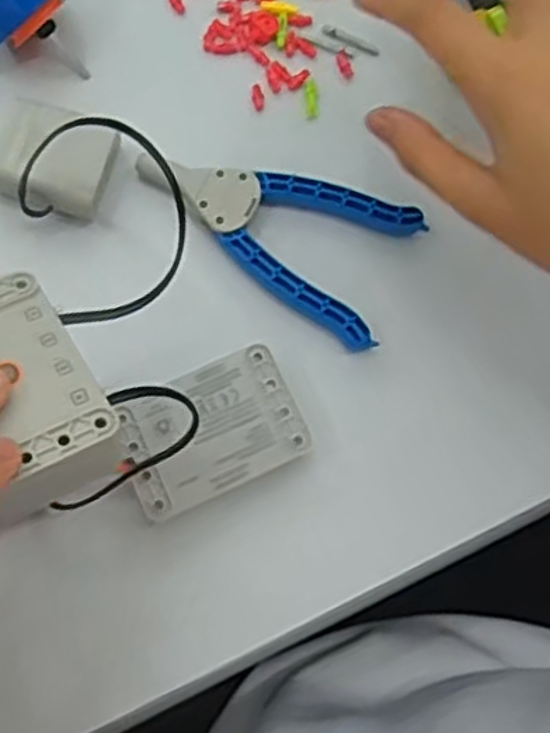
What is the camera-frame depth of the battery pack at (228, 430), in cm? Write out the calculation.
Edges: (131, 483), (296, 404)
Actual size across the line of sight ≈ 7.8 cm
Size in pixels = sqrt((296 - 131)^2 + (483 - 404)^2) = 183 px
Focal length ≈ 860 px
Distance = focal length * actual size / size in pixels = 860 * 7.8 / 183 = 36.7 cm
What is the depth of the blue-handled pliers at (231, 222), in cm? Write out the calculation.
Edges: (173, 166), (375, 344)
Actual size across the line of sight ≈ 12.4 cm
Size in pixels = sqrt((375 - 173)^2 + (344 - 166)^2) = 269 px
Distance = focal length * actual size / size in pixels = 860 * 12.4 / 269 = 39.6 cm
